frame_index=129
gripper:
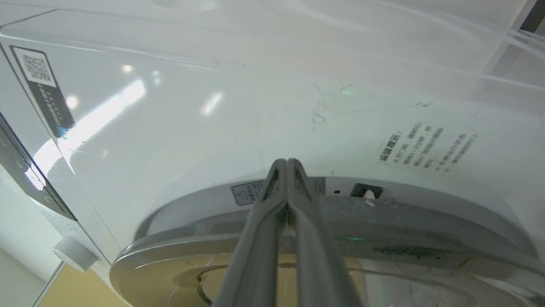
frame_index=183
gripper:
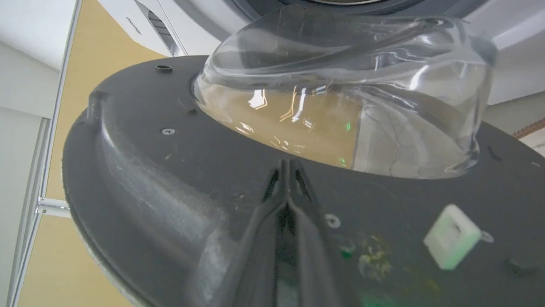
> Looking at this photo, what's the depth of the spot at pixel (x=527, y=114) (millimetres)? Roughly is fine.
Maybe 426 millimetres.
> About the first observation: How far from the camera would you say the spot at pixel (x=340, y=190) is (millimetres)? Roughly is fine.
159 millimetres or so.
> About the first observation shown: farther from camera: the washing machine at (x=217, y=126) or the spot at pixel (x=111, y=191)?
The spot at pixel (x=111, y=191), it's more distant.
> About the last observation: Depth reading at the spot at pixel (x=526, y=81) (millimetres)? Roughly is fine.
That's 365 millimetres.
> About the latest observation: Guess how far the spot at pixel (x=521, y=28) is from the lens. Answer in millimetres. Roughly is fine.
Somewhere near 260 millimetres.
